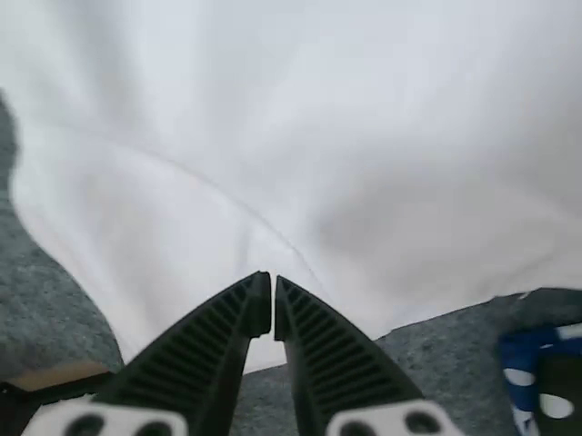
Query: Looking at this photo, is pixel column 241, row 221 farther from the camera than pixel column 346, row 21?
Result: Yes
Query: Distance of pixel column 546, row 402 from the lens?
Result: 15.1 cm
Query: checking depth order, the white shirt located at column 299, row 136 or pixel column 450, row 364 nearer the camera?
Result: The white shirt located at column 299, row 136
